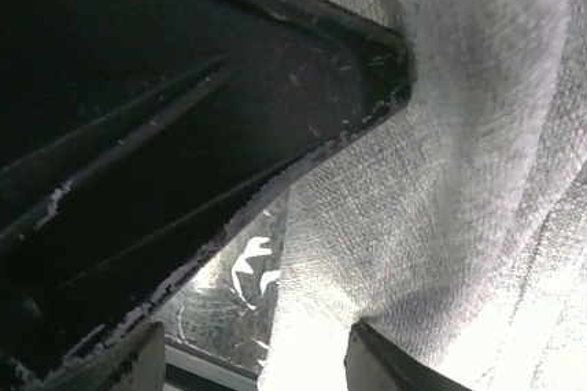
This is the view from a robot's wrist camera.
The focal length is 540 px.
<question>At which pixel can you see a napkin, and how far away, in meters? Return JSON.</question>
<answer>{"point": [527, 133], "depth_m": 0.102}</answer>
